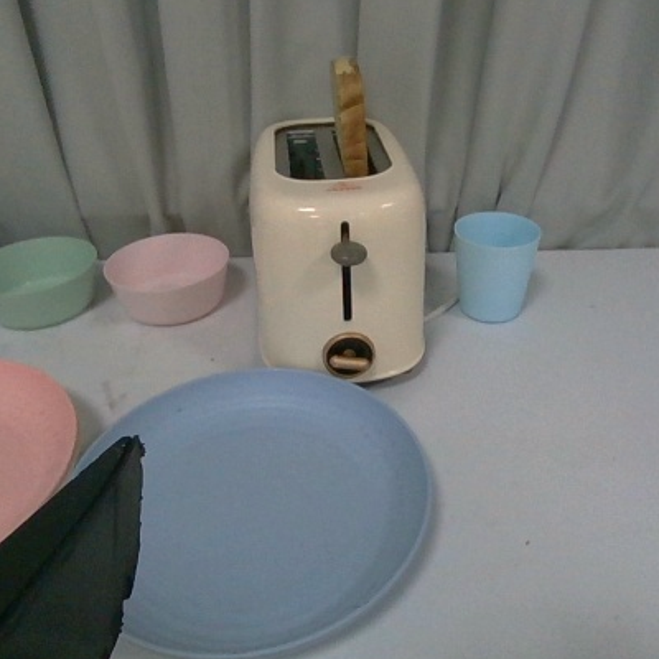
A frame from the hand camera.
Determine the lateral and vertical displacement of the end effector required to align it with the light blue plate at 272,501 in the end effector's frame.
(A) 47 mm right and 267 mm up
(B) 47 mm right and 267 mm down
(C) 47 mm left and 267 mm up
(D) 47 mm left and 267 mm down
D
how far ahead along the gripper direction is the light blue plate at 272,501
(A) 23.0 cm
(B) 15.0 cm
A
